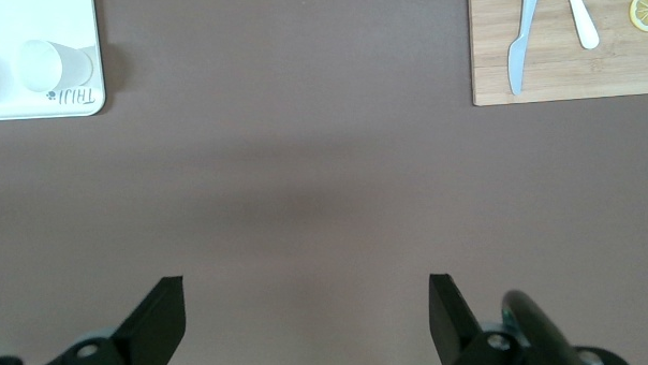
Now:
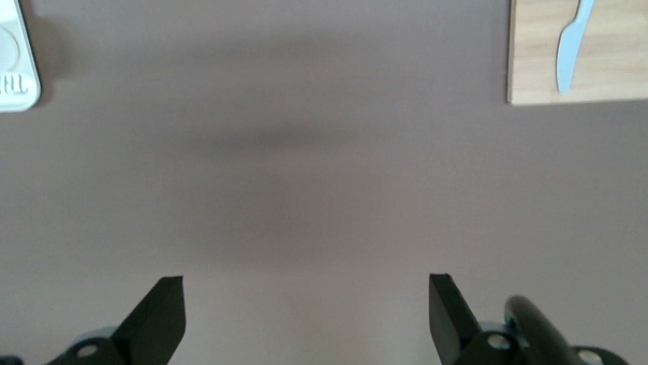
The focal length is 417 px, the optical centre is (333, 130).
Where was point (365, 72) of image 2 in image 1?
[359, 82]
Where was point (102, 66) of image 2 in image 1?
[154, 80]
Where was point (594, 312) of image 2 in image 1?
[569, 296]
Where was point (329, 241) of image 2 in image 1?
[332, 228]
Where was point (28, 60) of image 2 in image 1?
[98, 77]
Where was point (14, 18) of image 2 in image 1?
[93, 45]
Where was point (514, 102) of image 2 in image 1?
[478, 103]
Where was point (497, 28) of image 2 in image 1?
[460, 46]
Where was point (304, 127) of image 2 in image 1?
[310, 127]
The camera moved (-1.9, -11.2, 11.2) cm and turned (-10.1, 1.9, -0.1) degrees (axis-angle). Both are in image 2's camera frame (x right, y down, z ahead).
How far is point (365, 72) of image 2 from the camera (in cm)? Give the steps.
Same point in image 1: (359, 82)
Lens distortion: small
Without the rotation = (359, 82) rotated by (10.1, -1.9, 0.1) degrees = (346, 5)
Disparity in y = 5 - 72 = -67 px
Pixels from centre = 5 - 130 = -125 px
Depth = (focal length * move down - pixels from centre * move ahead) / disparity = (417 * (-11.2) - (-125) * 11.2) / (-67) = (-4670.4 - (-1400)) / (-67) = -3270.4 / (-67) = 48.8 cm
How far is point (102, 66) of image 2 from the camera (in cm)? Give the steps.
Same point in image 1: (154, 80)
Lens distortion: small
Without the rotation = (154, 80) rotated by (10.1, -1.9, 0.1) degrees = (130, 1)
Disparity in y = 1 - 66 = -65 px
Pixels from centre = 1 - 130 = -129 px
Depth = (focal length * move down - pixels from centre * move ahead) / disparity = (417 * (-11.2) - (-129) * 11.2) / (-65) = (-4670.4 - (-1444.8)) / (-65) = -3225.6 / (-65) = 49.6 cm
